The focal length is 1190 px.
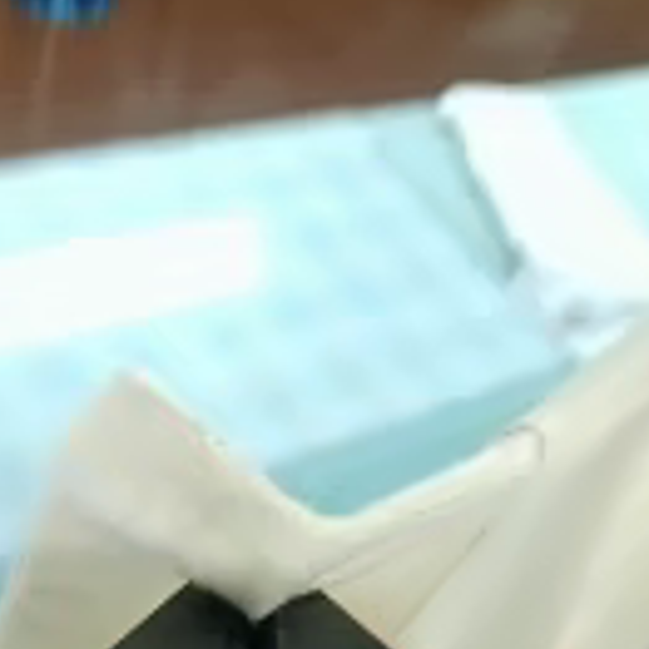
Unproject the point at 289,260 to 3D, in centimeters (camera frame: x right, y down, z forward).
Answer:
(-3.0, -5.6, 104.2)

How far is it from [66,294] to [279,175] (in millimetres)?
269

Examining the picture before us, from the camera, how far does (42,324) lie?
0.900 m

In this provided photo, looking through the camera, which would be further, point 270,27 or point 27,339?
point 270,27

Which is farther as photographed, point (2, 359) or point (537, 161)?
point (537, 161)

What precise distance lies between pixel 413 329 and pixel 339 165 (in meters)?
0.204

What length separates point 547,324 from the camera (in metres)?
1.106

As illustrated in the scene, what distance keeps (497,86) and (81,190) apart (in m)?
0.526

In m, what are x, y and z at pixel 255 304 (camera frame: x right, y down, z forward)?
(-0.058, -0.016, 0.991)

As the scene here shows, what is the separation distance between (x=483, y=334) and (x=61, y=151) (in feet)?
1.317

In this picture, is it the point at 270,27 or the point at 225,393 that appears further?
the point at 270,27

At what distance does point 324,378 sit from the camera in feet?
3.155

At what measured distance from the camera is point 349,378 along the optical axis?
3.188 ft

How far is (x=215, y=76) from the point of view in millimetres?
1174

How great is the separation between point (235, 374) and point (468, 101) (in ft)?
1.635

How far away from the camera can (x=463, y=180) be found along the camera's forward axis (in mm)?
1202

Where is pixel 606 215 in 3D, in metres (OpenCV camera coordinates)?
(0.287, -0.110, 1.240)

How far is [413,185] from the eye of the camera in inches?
46.14

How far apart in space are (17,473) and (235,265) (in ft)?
0.968

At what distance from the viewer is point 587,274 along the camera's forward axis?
116.5 cm

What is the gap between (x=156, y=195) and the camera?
1041 mm
